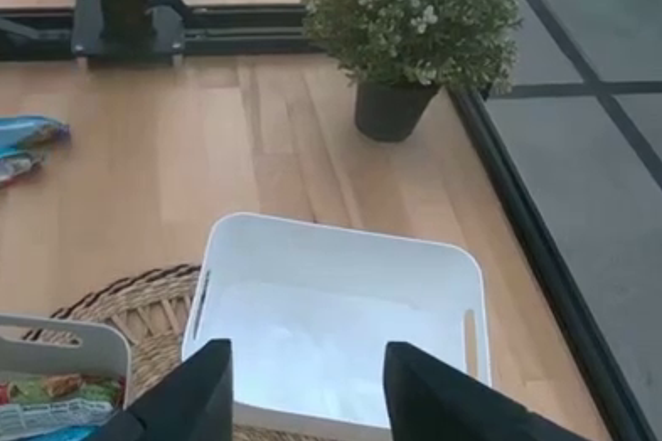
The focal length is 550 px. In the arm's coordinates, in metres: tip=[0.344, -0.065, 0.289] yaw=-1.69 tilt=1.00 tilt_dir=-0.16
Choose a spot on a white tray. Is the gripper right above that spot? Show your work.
White tray: pixel (314, 292)
Spot straight below the gripper: below the image
Gap right in the image: about 0.051 m
Gap up in the image: about 0.223 m
Image right, in the arm's axes = (cos(yaw), sin(yaw)) = (cos(-1.69), sin(-1.69)) = (-0.119, -0.993)
Image up, in the arm's axes = (-sin(yaw), cos(yaw)) = (0.993, -0.119)
Move = gap right * image right + gap up * image up = 0.051 * (-0.119, -0.993) + 0.223 * (0.993, -0.119) = (0.215, -0.077) m
Target = tip + move = (0.344, -0.065) + (0.215, -0.077) = (0.559, -0.142) m
Distance to move = sqrt(0.215^2 + (-0.077)^2) = 0.228 m
Lined up (within 0.02 m)? 0.228 >= 0.02, so no
